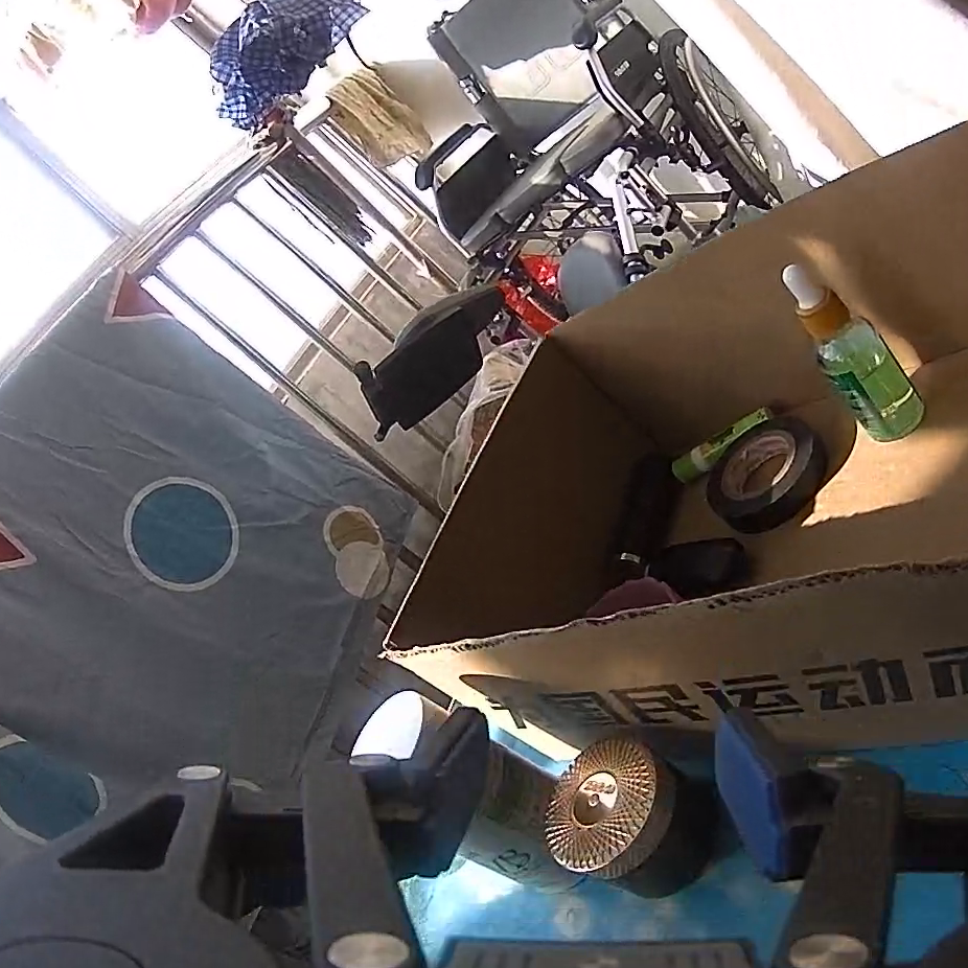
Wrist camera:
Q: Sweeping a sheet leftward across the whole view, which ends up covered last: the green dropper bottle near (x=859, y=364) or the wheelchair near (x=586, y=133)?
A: the wheelchair
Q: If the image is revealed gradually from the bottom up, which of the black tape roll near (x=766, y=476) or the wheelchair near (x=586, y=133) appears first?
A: the black tape roll
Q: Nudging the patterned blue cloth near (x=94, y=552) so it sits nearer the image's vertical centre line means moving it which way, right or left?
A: right
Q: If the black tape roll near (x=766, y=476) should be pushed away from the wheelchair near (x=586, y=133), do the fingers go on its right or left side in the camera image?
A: left
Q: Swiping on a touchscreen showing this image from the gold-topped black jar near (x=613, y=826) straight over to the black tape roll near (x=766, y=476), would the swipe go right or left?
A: right
